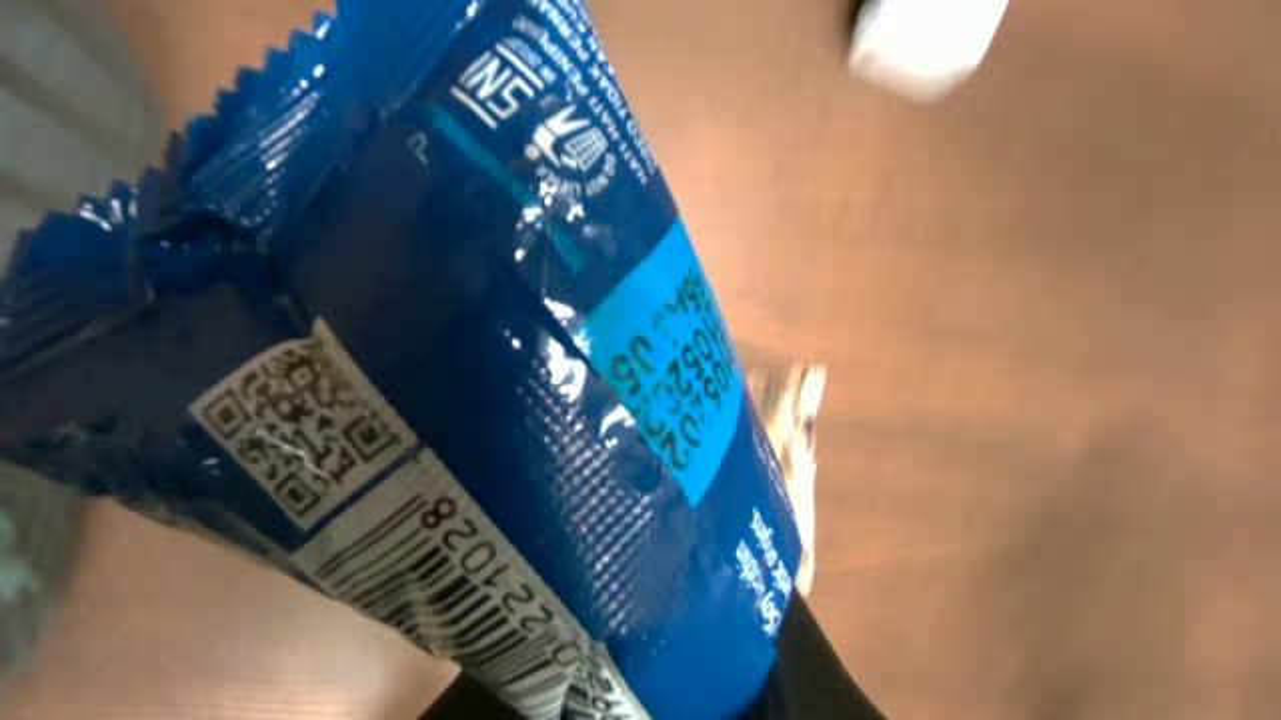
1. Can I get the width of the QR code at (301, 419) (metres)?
About 0.013m, judging by the image.
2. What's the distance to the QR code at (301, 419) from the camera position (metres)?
Roughly 0.053m.
